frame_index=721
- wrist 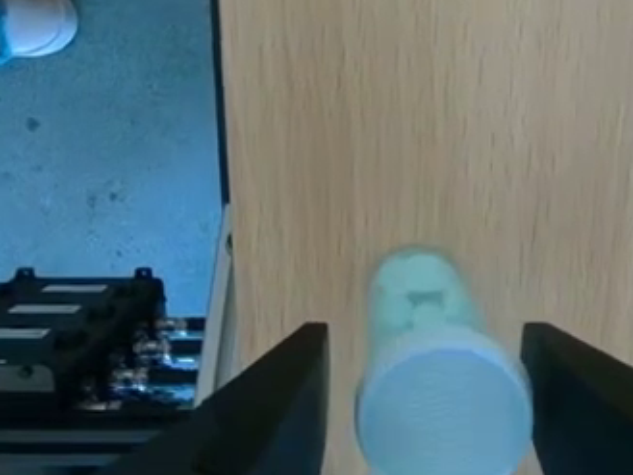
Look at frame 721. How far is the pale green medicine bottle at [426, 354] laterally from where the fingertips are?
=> Measured sideways from the fingers, the position of the pale green medicine bottle at [426, 354] is 0.004 metres left.
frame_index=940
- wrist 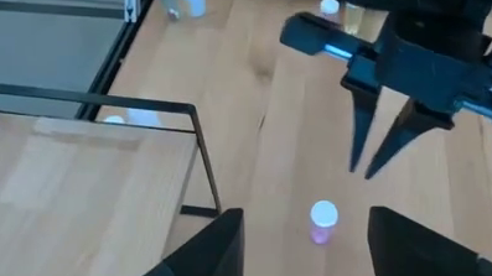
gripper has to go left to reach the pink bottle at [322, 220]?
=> No
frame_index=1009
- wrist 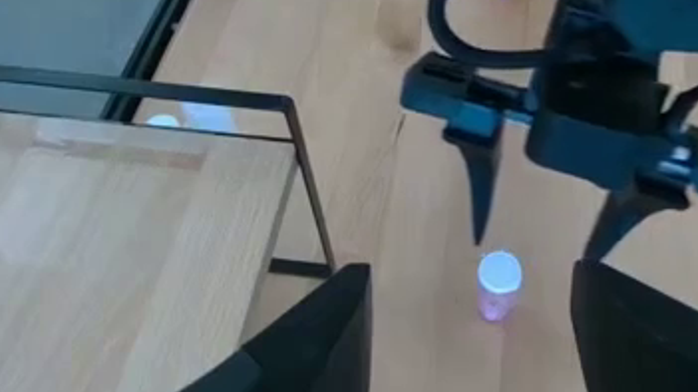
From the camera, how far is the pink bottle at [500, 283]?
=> Seen from the camera, the pink bottle at [500, 283] lies at a depth of 0.400 metres.
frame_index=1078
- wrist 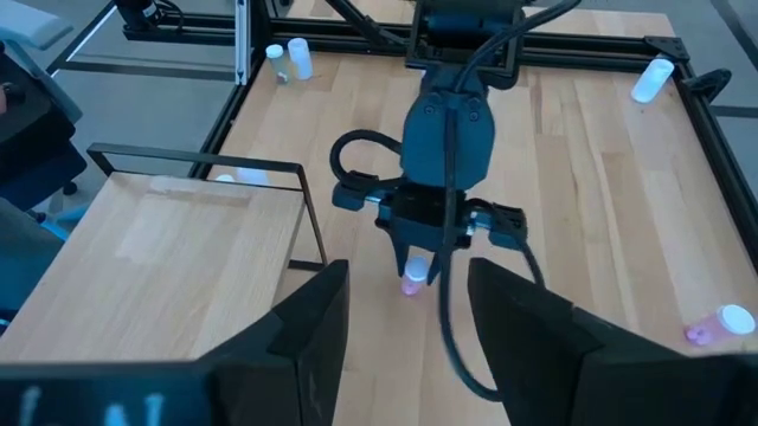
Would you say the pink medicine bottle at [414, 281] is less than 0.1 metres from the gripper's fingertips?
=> No
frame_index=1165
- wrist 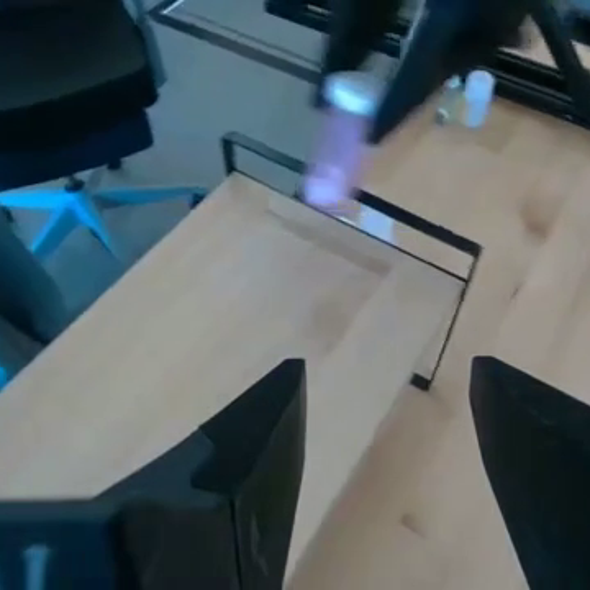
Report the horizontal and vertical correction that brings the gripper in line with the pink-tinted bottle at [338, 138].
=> Lining the jaws up with the pink-tinted bottle at [338, 138] requires a translation of 0.013 metres left and 0.037 metres up.
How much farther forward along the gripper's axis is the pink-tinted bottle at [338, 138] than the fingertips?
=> The approach-axis offset between the TCP and the pink-tinted bottle at [338, 138] is 0.149 metres.
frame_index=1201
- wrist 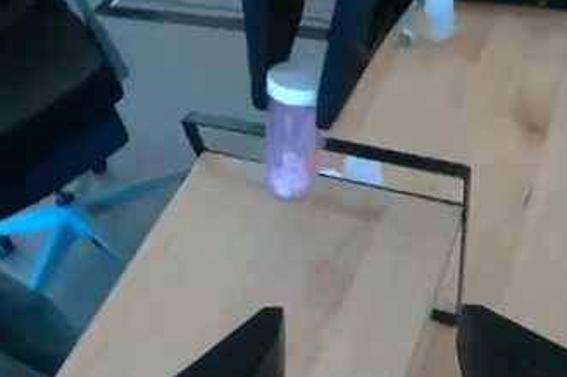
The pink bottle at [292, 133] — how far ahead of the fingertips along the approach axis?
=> The along-axis distance from the fingertips to the pink bottle at [292, 133] works out to 0.155 metres.
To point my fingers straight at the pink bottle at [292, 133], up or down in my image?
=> To aim directly at the pink bottle at [292, 133], the end effector must shift, in its own camera frame, up.
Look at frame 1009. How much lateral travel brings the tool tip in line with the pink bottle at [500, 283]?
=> The off-center distance of the pink bottle at [500, 283] from the gripper centerline is 0.041 metres right.
